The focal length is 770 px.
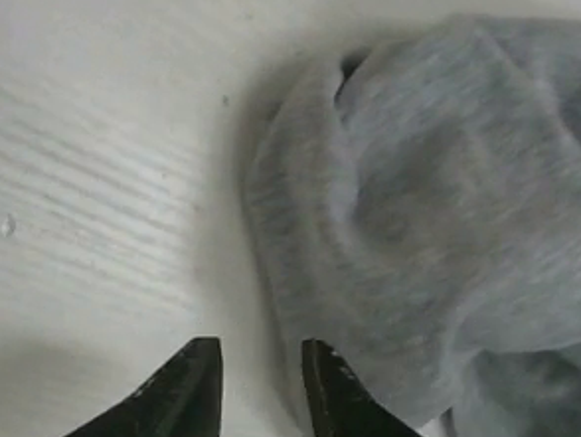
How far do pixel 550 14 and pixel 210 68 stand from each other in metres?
0.15

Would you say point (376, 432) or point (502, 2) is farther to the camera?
point (502, 2)

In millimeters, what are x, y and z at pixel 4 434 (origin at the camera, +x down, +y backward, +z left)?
(48, -168, 64)

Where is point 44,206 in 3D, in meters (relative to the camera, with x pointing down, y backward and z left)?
(-0.003, -0.176, 0.056)

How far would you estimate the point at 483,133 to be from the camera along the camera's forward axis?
0.22 meters

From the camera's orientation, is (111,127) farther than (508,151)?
No

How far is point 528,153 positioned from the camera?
0.21m

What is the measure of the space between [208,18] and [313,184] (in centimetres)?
5.1

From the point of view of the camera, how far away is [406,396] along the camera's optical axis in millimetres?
190

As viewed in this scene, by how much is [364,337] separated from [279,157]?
0.170ft

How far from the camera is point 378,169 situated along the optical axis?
214 millimetres

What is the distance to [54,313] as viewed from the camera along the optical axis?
0.18 m

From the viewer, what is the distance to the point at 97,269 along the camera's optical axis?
0.18 m

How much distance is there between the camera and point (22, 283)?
0.563ft

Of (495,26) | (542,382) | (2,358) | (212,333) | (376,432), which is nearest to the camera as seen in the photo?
(376,432)

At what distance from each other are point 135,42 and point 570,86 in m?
0.14

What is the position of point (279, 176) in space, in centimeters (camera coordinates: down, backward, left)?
(-1.1, -20.4, 0.3)

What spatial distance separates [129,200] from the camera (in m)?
0.19

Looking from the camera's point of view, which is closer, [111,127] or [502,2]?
[111,127]

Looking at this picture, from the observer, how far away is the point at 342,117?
207mm

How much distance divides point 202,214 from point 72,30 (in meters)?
0.05

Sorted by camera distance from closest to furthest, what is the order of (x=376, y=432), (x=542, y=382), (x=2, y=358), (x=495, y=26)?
(x=376, y=432) → (x=2, y=358) → (x=495, y=26) → (x=542, y=382)

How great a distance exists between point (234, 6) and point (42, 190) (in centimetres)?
7.2
